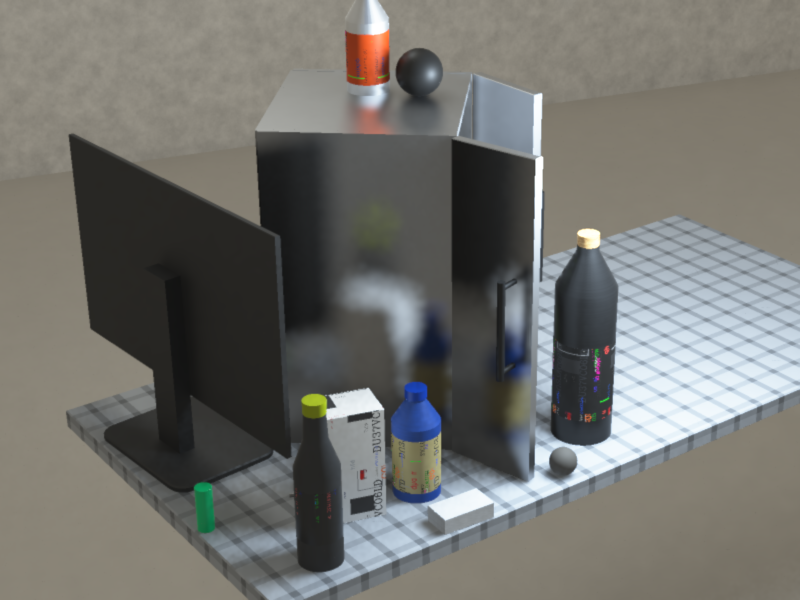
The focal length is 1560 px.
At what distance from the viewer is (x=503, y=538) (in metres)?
3.310

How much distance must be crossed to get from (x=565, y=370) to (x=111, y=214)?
67.9 cm

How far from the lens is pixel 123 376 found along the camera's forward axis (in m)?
3.997

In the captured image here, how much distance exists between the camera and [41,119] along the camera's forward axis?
5248 mm

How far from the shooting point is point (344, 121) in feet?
6.815

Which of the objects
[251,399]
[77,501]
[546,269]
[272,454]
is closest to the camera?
[251,399]

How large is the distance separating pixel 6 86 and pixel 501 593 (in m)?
2.840

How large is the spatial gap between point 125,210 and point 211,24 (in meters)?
3.269

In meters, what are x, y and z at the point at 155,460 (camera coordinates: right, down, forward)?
(-0.344, 0.226, 2.189)

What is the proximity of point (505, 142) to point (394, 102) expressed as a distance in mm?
194

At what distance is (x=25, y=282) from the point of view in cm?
453.0

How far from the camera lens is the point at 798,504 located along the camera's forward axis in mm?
3411

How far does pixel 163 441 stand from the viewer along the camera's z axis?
223.3 centimetres

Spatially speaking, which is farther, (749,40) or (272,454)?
(749,40)

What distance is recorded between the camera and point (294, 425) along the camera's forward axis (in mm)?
2233

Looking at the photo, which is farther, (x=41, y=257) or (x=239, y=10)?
(x=239, y=10)

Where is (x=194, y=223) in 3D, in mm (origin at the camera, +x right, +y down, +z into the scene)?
(-268, -100, 2033)
